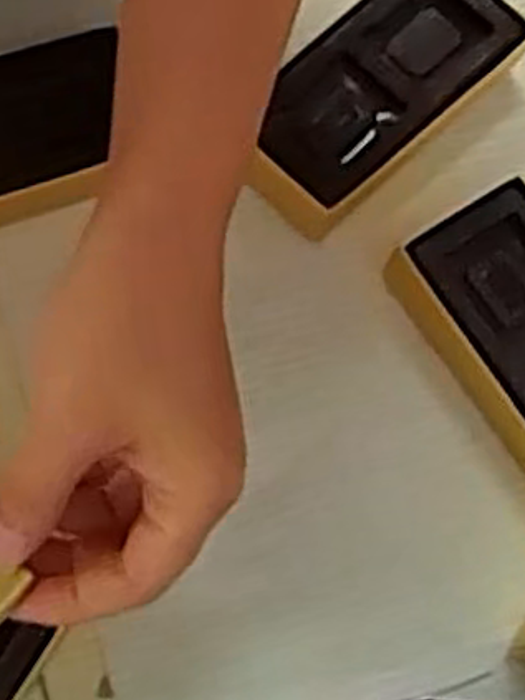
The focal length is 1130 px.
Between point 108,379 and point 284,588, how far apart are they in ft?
0.481

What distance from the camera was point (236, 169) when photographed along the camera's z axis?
0.308 meters

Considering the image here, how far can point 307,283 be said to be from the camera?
0.442 m

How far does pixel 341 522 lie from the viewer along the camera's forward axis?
1.359 feet

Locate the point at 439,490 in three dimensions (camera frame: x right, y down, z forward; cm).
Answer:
(6.3, 5.1, 41.8)

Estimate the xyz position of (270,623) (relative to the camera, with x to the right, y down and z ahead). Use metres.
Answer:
(0.002, 0.097, 0.403)

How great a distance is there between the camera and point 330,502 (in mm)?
417

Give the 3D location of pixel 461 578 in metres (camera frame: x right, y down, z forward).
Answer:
(0.068, 0.080, 0.406)

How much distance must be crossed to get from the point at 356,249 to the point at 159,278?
0.167 meters

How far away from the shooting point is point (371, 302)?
44.4cm

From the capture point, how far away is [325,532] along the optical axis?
0.413m

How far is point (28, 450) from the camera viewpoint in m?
0.298

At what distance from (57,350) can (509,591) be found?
0.642 ft

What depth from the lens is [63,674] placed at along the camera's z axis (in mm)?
390

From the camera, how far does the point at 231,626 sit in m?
0.402
